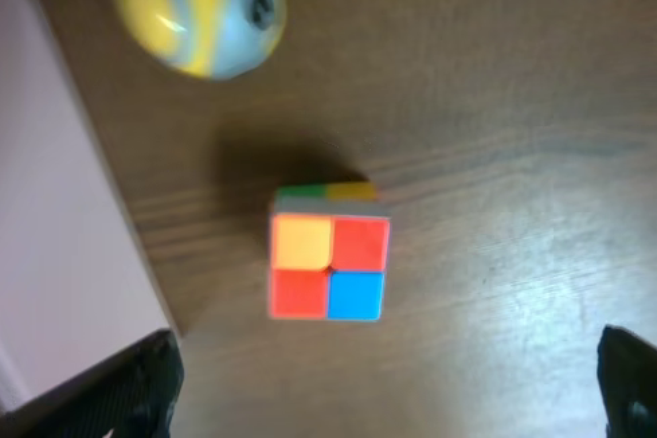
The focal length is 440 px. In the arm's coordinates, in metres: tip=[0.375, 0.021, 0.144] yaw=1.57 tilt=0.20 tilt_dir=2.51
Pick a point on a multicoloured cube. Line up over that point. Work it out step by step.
Multicoloured cube: pixel (329, 216)
Going straight down, the gripper lands at: (352, 217)
Gap right in the picture ≈ -0.009 m
Gap up in the picture ≈ 0.001 m
Picture right, in the arm's axes = (cos(yaw), sin(yaw)) = (cos(1.57), sin(1.57)) = (0.001, 1.000)
Picture up, in the arm's axes = (-sin(yaw), cos(yaw)) = (-1.000, 0.001)
Move = gap right × picture right + gap up × picture up = -0.009 × (0.001, 1.000) + 0.001 × (-1.000, 0.001) = (-0.001, -0.009) m
New position = tip + move = (0.375, 0.021) + (-0.001, -0.009) = (0.374, 0.012) m
Length of the move = √((-0.001)² + (-0.009)²) = 0.009 m
Lined up before the move (within 0.02 m)? 0.009 < 0.02, so yes
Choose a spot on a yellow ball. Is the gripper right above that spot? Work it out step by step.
Yellow ball: pixel (200, 2)
Going straight down, the gripper lands at: (352, 217)
Gap right in the picture ≈ -0.052 m
Gap up in the picture ≈ 0.083 m
Picture right, in the arm's axes = (cos(yaw), sin(yaw)) = (cos(1.57), sin(1.57)) = (0.001, 1.000)
Picture up, in the arm's axes = (-sin(yaw), cos(yaw)) = (-1.000, 0.001)
Move = gap right × picture right + gap up × picture up = -0.052 × (0.001, 1.000) + 0.083 × (-1.000, 0.001) = (-0.083, -0.052) m
New position = tip + move = (0.375, 0.021) + (-0.083, -0.052) = (0.292, -0.031) m
Length of the move = √((-0.083)² + (-0.052)²) = 0.098 m
Lined up (within 0.02 m)? 0.098 ≥ 0.02, so no
